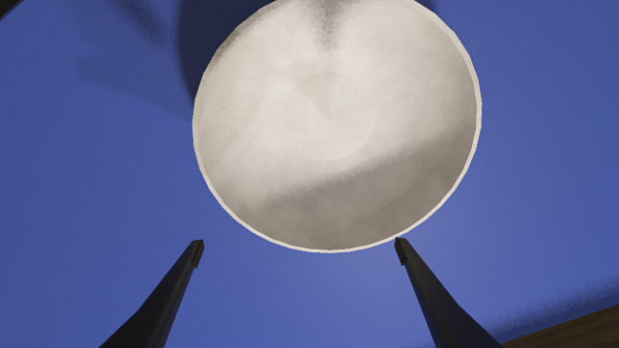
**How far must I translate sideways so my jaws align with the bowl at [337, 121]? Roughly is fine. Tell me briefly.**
30 mm to the right, approximately.

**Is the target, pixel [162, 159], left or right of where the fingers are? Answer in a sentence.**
The answer is left.

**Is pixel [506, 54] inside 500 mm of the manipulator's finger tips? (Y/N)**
Y.

